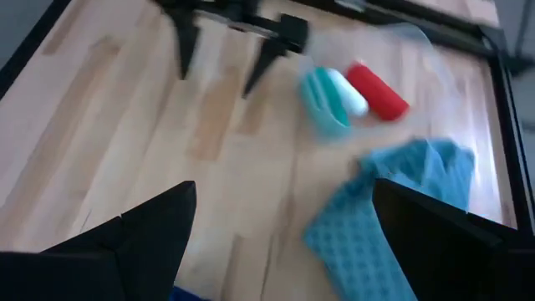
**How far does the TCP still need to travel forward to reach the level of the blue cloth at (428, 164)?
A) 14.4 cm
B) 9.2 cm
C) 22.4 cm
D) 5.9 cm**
C) 22.4 cm

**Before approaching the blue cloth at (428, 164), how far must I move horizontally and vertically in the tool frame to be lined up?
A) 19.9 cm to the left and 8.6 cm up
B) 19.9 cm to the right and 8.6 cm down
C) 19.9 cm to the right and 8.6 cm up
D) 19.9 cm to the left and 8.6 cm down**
B) 19.9 cm to the right and 8.6 cm down

